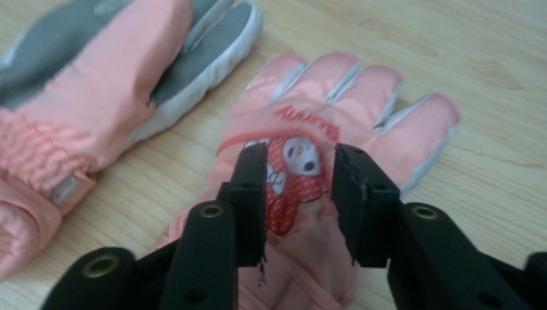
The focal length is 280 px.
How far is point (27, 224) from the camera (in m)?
0.111
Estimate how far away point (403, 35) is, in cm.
22.3
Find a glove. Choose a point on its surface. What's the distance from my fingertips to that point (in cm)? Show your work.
Where the fingertips would meet: pixel (295, 171), depth ≈ 11.2 cm
Glove: pixel (129, 80), depth ≈ 12.9 cm
Forward = object depth - fingertip depth = 12.9 - 11.2 = 1.7 cm
Right of the fingertips ≈ -7.5 cm
Down from the fingertips ≈ -4.1 cm
Total distance = sqrt(forward^2 + right^2 + down^2) = sqrt(1.7^2 + (-7.5)^2 + (-4.1)^2) = 8.7 cm
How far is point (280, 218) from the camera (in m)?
0.105
